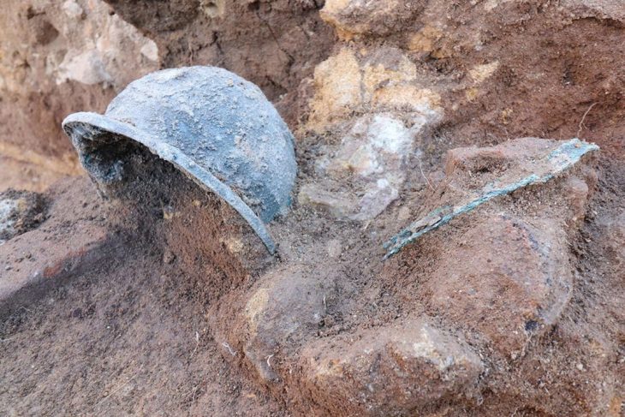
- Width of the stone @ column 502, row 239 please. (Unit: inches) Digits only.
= 5.3
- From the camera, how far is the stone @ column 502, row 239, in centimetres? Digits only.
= 67.5
